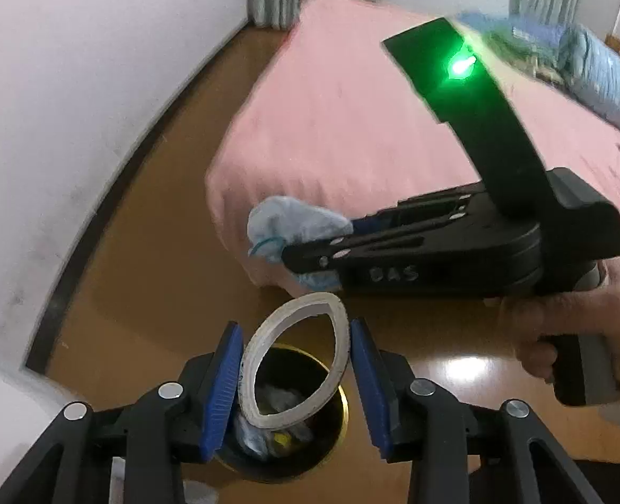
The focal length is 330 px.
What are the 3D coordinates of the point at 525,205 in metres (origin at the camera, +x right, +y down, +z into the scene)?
(0.081, -0.017, 0.102)

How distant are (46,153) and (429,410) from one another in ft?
3.100

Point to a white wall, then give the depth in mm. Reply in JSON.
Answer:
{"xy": [53, 89], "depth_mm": 559}

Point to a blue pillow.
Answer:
(603,68)

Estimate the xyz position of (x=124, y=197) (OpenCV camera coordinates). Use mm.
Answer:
(-694, -208, 1071)

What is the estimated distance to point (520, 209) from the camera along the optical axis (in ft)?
0.341

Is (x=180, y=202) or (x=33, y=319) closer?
(x=33, y=319)

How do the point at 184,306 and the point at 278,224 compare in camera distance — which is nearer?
the point at 278,224

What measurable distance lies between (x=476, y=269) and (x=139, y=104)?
1.287m

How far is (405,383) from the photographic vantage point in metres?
0.084

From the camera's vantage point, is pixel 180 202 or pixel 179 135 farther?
pixel 179 135

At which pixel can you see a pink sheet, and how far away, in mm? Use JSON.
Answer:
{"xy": [370, 115], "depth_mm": 655}

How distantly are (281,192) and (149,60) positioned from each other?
0.973 meters

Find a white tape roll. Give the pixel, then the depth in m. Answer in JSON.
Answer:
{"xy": [322, 306], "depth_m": 0.134}

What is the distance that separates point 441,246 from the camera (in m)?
0.116

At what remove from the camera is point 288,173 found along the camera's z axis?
0.530 metres

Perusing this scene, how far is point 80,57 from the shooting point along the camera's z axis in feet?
2.028

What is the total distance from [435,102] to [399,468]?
799mm

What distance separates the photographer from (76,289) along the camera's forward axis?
834mm

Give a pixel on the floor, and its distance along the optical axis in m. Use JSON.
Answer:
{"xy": [164, 200], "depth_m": 1.071}

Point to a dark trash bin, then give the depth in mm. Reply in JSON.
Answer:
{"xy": [273, 466], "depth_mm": 524}

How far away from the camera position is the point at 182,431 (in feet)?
0.216

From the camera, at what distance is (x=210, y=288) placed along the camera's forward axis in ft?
2.915
